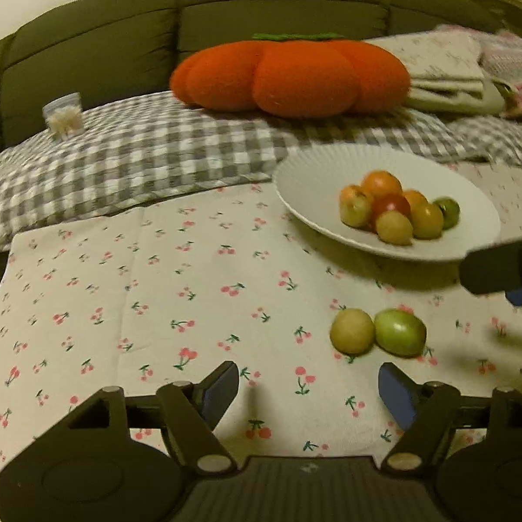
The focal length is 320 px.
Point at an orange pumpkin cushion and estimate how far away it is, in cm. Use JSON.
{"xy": [292, 78], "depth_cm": 30.7}
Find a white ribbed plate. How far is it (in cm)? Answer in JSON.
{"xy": [313, 183], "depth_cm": 30.2}
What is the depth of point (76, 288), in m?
0.23
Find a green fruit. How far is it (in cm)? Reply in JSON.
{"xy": [400, 332], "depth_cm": 18.6}
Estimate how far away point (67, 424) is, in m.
0.06
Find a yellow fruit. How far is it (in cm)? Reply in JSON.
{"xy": [351, 331], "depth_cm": 18.4}
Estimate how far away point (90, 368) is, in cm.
17.9
